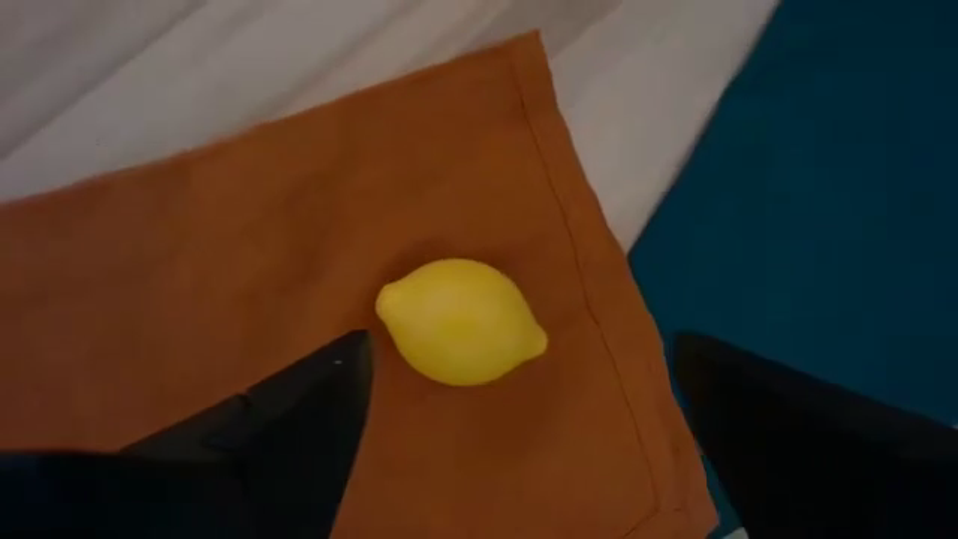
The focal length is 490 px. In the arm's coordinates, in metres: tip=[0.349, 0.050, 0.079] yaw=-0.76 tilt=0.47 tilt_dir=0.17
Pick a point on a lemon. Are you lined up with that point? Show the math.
Lemon: at (460, 321)
Spot straight below the gripper: (467, 336)
Gap right in the image ≈ -0.003 m
Gap up in the image ≈ 0.006 m
Image right, in the arm's axes = (cos(yaw), sin(yaw)) = (cos(-0.76), sin(-0.76)) = (0.725, -0.689)
Image up, in the arm's axes = (-sin(yaw), cos(yaw)) = (0.689, 0.725)
Move = gap right × image right + gap up × image up = -0.003 × (0.725, -0.689) + 0.006 × (0.689, 0.725) = (0.002, 0.006) m
Target = tip + move = (0.349, 0.050) + (0.002, 0.006) = (0.351, 0.056) m
Length of the move = √(0.002² + 0.006²) = 0.006 m
Lined up (within 0.02 m)? 0.006 < 0.02, so yes
